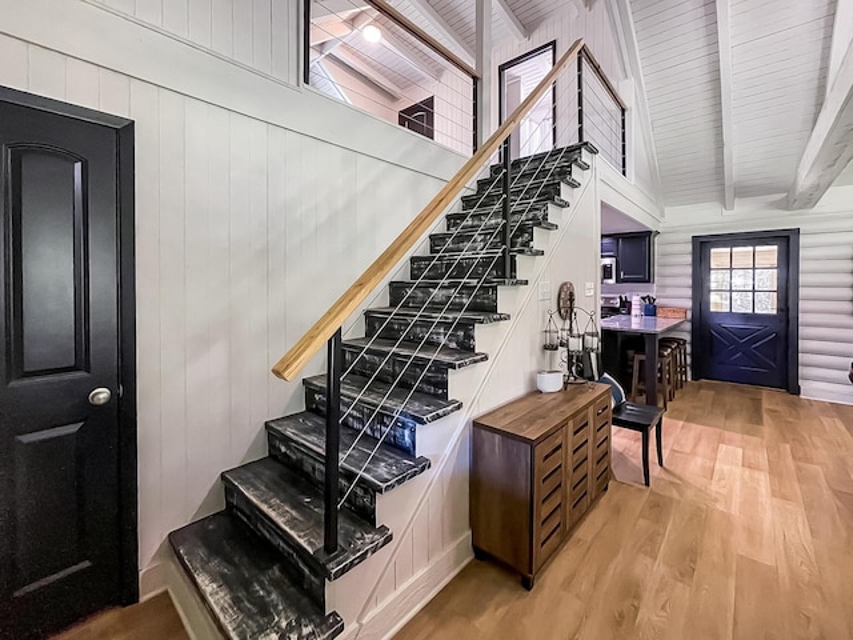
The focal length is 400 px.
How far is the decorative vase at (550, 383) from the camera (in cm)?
248.2
